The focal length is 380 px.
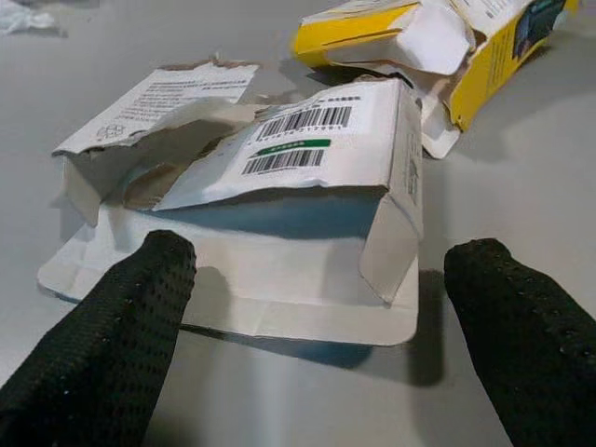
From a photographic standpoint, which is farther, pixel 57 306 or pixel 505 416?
pixel 57 306

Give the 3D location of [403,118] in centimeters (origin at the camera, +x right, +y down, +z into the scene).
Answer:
(3.4, -3.2, 12.1)

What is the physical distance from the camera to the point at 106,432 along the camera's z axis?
0.198ft

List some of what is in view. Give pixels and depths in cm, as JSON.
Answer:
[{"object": "yellow package", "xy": [446, 47], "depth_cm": 13.3}]

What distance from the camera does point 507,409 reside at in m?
0.07

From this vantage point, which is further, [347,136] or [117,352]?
[347,136]

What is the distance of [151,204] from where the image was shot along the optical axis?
0.12 m

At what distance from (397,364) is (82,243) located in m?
0.10

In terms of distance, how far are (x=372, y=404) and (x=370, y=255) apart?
0.03m

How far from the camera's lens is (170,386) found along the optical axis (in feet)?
0.30

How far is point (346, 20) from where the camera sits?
0.16m

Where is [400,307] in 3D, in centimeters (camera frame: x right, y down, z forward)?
(2.4, 2.1, 8.8)

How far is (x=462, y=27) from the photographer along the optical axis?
135 mm

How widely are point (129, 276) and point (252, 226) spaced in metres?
0.05

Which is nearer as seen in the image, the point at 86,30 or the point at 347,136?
the point at 347,136

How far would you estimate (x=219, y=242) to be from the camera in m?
0.11

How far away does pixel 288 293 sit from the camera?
0.320 ft
